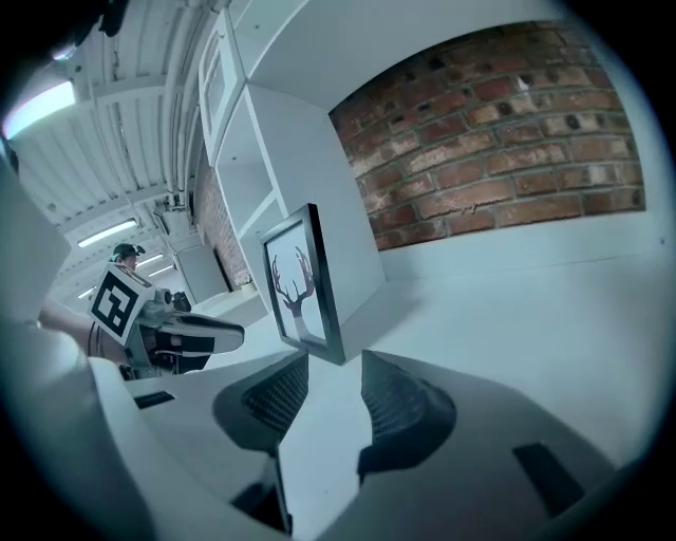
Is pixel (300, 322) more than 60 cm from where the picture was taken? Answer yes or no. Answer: No.
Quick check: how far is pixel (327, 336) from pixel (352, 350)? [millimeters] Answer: About 48 mm apart.
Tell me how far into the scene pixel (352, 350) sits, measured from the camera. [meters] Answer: Estimated at 0.210 m.
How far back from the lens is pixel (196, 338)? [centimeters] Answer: 14.0 cm.
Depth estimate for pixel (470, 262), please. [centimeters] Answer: Close to 26.8 cm.
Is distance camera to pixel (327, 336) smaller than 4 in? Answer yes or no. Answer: No.
